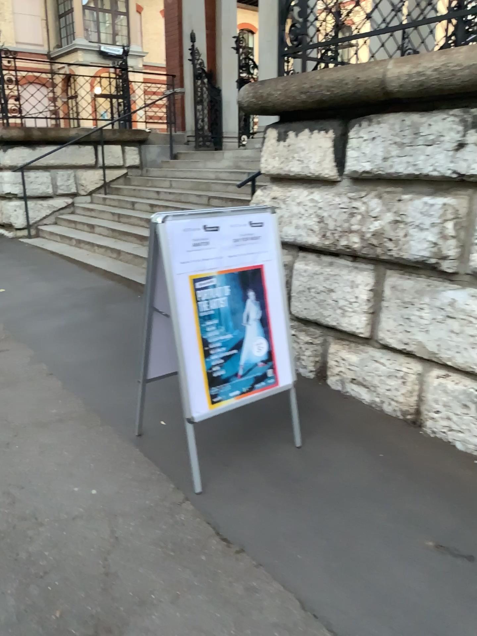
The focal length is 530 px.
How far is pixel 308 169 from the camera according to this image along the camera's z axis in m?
3.23

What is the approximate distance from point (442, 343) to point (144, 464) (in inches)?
61.8

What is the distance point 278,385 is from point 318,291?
3.15ft

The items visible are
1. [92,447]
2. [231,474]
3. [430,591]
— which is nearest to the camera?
[430,591]

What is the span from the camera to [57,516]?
211cm

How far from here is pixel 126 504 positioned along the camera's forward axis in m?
2.19

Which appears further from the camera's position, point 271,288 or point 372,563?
point 271,288

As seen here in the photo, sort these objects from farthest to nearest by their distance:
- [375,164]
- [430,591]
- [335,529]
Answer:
[375,164] → [335,529] → [430,591]

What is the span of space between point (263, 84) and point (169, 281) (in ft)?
5.98

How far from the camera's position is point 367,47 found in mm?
2861

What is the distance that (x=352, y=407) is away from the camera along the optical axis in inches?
119

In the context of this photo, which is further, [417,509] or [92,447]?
[92,447]

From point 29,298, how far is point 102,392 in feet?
6.78

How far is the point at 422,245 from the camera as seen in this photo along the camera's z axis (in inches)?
105

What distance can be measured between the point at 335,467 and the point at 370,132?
176 cm

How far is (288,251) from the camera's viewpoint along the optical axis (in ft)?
11.4

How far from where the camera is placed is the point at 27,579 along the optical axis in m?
1.81

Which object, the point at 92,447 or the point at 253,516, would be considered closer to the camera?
the point at 253,516

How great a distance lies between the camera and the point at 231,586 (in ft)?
5.89

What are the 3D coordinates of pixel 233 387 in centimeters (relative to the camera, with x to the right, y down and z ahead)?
(-2, 35, 239)

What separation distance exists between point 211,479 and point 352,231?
5.17ft

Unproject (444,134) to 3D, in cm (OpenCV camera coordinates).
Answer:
(99, -84, 252)

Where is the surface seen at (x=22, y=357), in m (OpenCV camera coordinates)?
(-1.48, 0.32, 3.63)
